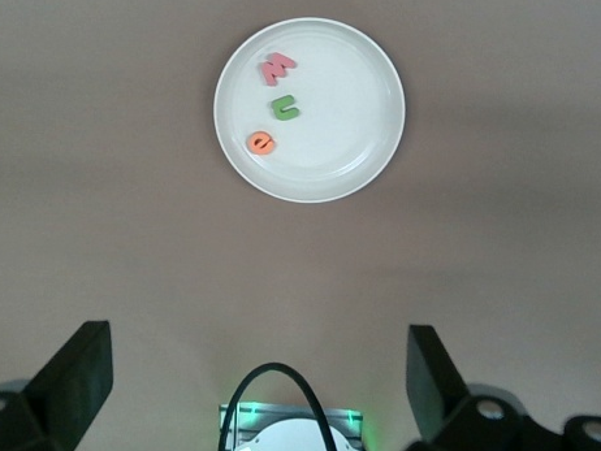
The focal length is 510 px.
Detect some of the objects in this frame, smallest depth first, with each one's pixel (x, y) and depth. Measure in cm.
1. white plate: [307, 109]; 54.3 cm
2. orange letter: [259, 143]; 55.2 cm

